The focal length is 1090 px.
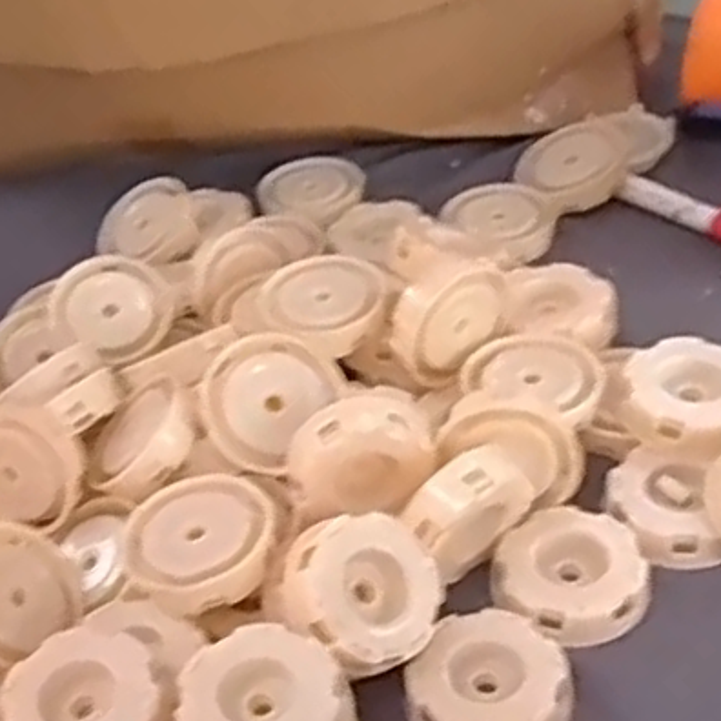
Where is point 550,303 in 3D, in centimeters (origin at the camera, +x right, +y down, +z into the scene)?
(10.1, -2.8, 60.6)

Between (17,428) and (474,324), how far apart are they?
0.232 m

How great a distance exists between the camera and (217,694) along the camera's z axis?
0.402m

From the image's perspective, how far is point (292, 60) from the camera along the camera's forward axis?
711 millimetres

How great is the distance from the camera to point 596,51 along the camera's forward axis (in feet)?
2.552

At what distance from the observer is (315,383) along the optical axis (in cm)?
52.0

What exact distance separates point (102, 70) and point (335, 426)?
1.117 feet

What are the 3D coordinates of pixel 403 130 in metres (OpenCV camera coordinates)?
(0.026, -0.150, 0.761)

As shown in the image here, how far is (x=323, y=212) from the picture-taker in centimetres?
73.1

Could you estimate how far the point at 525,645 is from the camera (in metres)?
0.454

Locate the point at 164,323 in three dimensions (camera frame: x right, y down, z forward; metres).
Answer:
(-0.111, -0.020, 0.616)

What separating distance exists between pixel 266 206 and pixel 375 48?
0.120 metres

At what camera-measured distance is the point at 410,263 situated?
61.8cm

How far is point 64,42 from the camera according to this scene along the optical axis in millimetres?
685

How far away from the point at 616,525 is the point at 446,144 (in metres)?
0.357

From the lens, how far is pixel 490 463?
477 mm
